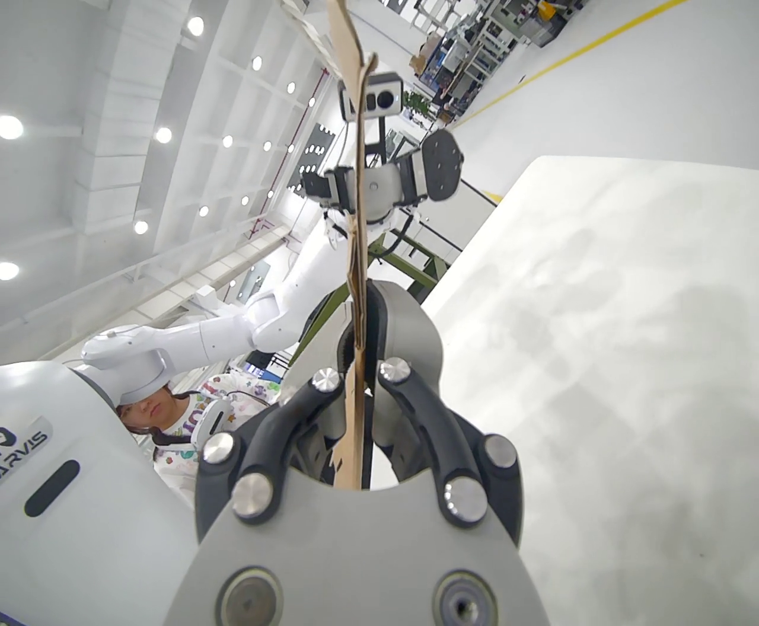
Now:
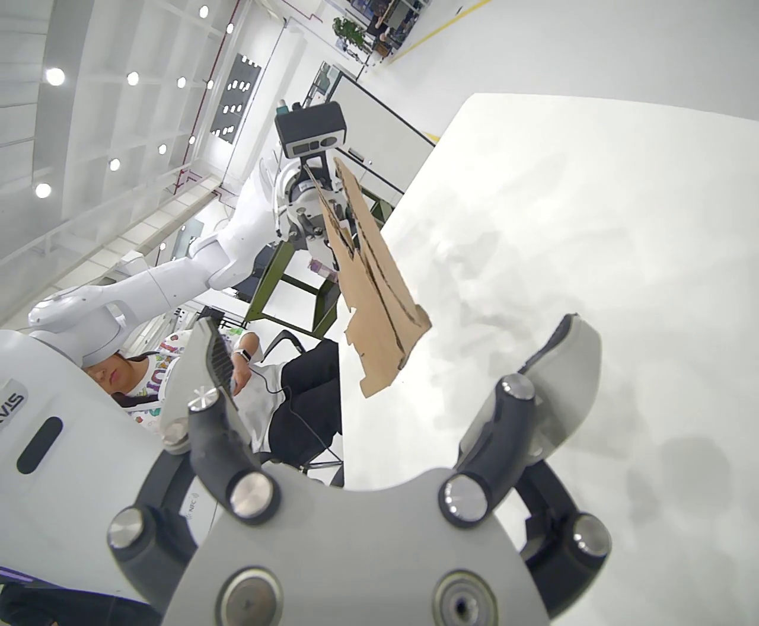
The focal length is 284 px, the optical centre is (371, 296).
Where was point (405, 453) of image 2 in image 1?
hidden
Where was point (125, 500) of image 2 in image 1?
[125, 556]
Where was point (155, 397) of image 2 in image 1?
[188, 439]
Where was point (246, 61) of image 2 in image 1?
[323, 130]
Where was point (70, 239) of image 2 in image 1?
[156, 270]
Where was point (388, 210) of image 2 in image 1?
[443, 268]
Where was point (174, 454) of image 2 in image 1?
on the gripper
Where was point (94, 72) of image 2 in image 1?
[196, 133]
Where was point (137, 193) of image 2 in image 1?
[219, 236]
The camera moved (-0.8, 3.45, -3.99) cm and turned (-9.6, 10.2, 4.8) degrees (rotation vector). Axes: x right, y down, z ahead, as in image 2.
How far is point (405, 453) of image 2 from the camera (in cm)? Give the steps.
In image 1: hidden, so can't triangulate
Depth ≈ 35.5 cm
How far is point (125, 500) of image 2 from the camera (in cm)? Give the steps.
In image 1: (125, 556)
Lens distortion: too large to triangulate
Depth ≈ 34.7 cm
